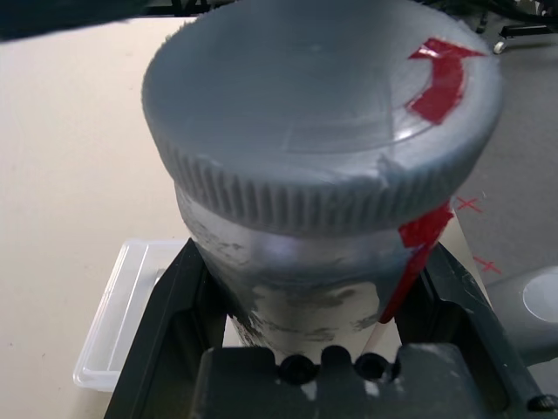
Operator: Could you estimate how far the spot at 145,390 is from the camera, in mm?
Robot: Approx. 65 mm
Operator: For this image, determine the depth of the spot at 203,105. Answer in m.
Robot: Approx. 0.057 m
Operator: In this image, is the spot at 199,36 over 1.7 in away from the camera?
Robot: Yes
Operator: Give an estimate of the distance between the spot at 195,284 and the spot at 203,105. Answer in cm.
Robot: Approx. 4.7 cm
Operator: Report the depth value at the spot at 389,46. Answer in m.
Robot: Approx. 0.061 m
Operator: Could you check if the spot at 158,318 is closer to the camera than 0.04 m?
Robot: No
